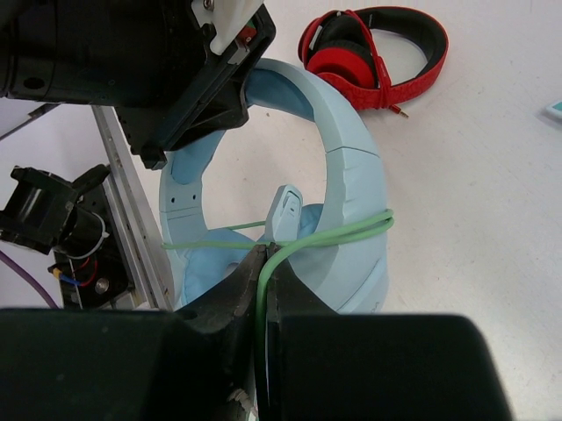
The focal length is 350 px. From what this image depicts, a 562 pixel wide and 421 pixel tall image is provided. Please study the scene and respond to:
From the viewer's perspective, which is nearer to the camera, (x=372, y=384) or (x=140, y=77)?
(x=372, y=384)

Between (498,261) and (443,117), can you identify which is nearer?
(498,261)

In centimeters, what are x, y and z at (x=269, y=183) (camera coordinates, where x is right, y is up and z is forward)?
(-1.6, 4.1, 44.5)

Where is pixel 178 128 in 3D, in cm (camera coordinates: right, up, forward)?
(-5.4, 4.6, 18.1)

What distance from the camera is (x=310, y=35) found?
0.420 meters

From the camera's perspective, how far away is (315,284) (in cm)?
15.0

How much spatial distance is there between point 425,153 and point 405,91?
7.6cm

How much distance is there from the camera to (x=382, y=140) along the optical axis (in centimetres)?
43.0

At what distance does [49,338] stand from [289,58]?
551 millimetres

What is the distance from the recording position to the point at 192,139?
208 mm

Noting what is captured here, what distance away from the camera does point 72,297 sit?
0.448 metres

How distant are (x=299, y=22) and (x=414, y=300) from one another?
45.6 cm

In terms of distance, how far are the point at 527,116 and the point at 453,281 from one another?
0.219 m

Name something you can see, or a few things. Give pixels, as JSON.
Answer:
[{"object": "cable", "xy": [338, 238]}]

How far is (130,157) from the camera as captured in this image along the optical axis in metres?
0.526

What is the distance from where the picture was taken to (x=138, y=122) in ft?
0.582

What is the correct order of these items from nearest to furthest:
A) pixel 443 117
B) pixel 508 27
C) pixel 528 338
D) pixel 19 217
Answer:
pixel 528 338 → pixel 19 217 → pixel 443 117 → pixel 508 27

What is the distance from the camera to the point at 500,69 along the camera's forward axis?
1.401 feet
